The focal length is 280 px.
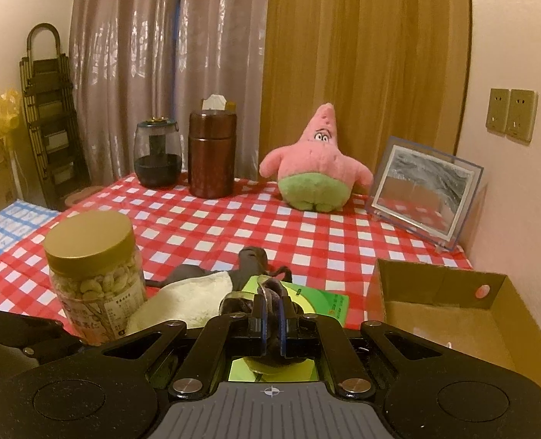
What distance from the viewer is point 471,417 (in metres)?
0.036

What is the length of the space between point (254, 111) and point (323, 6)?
1.028 m

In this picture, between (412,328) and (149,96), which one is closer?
(412,328)

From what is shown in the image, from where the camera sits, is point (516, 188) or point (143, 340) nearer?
point (143, 340)

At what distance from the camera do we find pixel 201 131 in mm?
599

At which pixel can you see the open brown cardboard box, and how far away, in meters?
[445,306], 0.338 meters

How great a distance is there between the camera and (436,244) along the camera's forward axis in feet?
1.616

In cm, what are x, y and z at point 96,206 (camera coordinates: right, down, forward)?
(-39.6, -3.5, 57.0)

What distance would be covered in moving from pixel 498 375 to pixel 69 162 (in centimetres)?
264.6

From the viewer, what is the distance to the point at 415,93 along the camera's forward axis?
1.899ft

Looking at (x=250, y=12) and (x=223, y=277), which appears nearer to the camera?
(x=223, y=277)

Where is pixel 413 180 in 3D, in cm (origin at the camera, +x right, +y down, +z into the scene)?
(29.1, -8.2, 53.3)

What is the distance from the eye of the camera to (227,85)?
1.500 m

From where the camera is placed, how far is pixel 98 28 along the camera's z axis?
4.830 feet

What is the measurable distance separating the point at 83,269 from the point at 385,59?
700 mm

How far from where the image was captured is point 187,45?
1446 mm

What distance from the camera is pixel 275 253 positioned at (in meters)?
0.458

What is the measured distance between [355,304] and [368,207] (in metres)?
0.307
